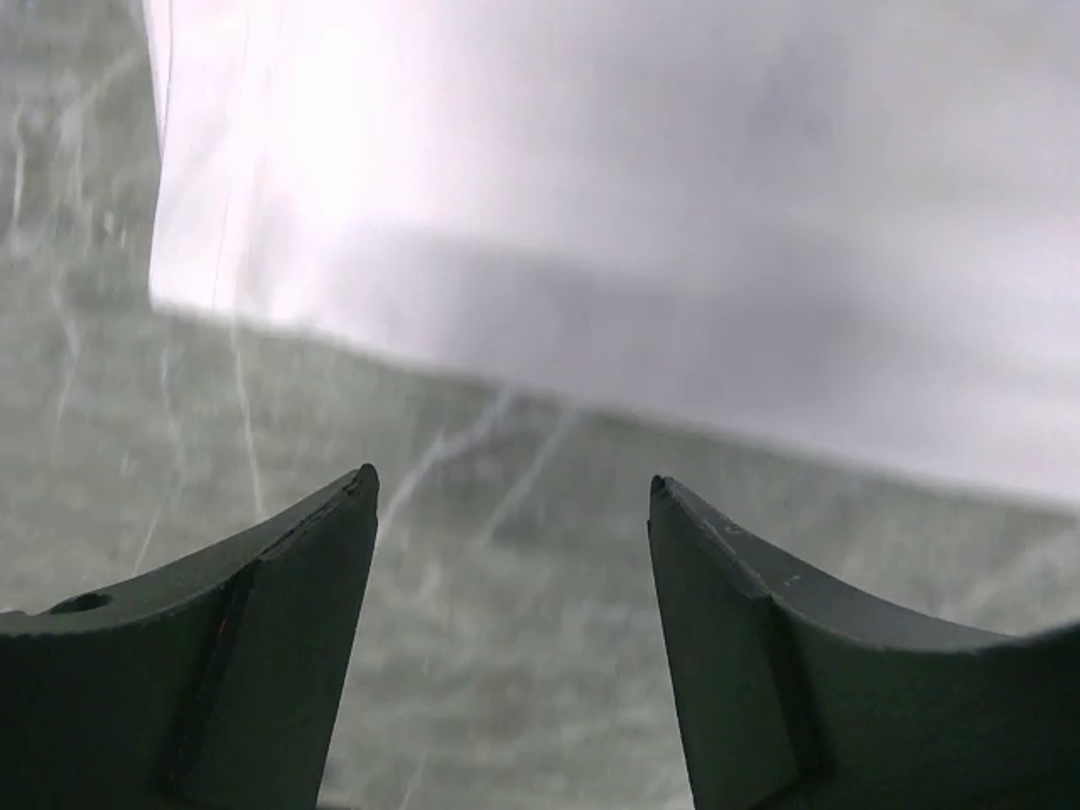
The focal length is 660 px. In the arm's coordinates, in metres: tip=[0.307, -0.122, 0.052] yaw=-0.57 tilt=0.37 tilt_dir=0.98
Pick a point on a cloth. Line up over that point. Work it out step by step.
Cloth: at (778, 223)
Going straight down, the gripper lands at: (517, 393)
Error right in the picture ≈ 0.065 m
Error up in the picture ≈ 0.049 m
Picture right, in the arm's axes = (cos(yaw), sin(yaw)) = (cos(-0.57), sin(-0.57)) = (0.842, -0.540)
Picture up, in the arm's axes = (-sin(yaw), cos(yaw)) = (0.540, 0.842)
Move = error right × picture right + error up × picture up = 0.065 × (0.842, -0.540) + 0.049 × (0.540, 0.842) = (0.081, 0.006) m
New position = tip + move = (0.307, -0.122) + (0.081, 0.006) = (0.388, -0.116) m
Length of the move = √(0.081² + 0.006²) = 0.081 m
Lined up to begin with (within 0.02 m)? 0.081 ≥ 0.02, so no
